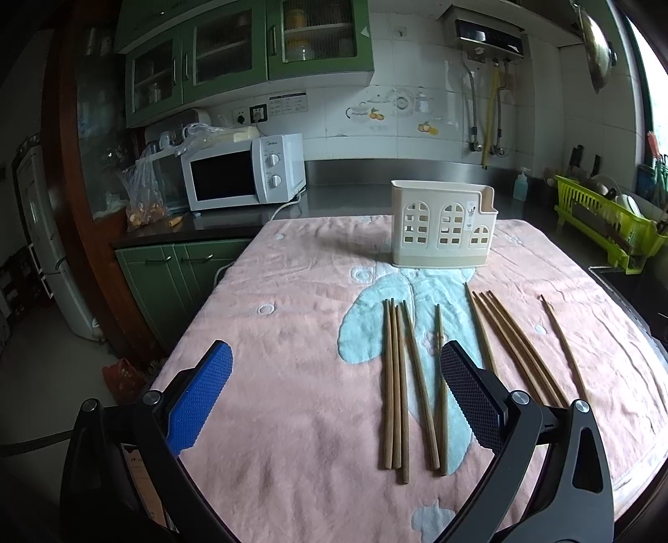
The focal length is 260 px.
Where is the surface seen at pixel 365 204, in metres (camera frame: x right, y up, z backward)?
(0.098, 0.221, -0.838)

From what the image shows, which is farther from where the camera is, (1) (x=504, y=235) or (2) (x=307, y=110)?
(2) (x=307, y=110)

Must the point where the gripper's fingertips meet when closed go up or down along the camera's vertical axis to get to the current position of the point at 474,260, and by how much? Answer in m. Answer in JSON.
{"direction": "up", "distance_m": 0.052}

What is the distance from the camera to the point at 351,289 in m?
0.39

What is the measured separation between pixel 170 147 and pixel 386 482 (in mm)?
1312

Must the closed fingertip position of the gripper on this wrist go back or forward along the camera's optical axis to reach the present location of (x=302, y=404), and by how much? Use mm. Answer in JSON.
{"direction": "forward", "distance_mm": 98}

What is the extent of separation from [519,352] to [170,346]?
4.527 ft

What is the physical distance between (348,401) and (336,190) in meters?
0.95

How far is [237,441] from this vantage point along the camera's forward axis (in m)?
0.19

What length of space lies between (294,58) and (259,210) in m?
0.62

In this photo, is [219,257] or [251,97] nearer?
[219,257]

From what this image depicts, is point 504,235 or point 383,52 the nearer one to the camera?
point 504,235

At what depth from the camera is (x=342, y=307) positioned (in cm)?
35.9

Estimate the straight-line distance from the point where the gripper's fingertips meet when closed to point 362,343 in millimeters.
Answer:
180

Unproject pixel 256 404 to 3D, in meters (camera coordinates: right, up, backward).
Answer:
(-0.081, -0.136, -0.227)

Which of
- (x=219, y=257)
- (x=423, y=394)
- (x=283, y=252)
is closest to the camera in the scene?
(x=423, y=394)

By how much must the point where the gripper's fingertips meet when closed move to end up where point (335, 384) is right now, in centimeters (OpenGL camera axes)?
(-0.1, -8.3, -11.9)

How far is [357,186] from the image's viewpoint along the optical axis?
111.1cm

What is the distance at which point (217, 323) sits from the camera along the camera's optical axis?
0.34 m

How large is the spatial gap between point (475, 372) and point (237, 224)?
2.587 ft

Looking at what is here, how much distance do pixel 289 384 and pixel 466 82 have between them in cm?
135.8

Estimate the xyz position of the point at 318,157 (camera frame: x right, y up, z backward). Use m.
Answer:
(-0.083, 0.526, -1.124)

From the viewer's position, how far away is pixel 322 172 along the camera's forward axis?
1145 mm

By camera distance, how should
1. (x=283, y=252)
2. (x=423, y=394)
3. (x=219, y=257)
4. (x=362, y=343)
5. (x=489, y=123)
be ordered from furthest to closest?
1. (x=489, y=123)
2. (x=219, y=257)
3. (x=283, y=252)
4. (x=362, y=343)
5. (x=423, y=394)

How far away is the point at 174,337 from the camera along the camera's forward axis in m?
1.03

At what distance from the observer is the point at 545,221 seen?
720 millimetres

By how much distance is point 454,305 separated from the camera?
345mm
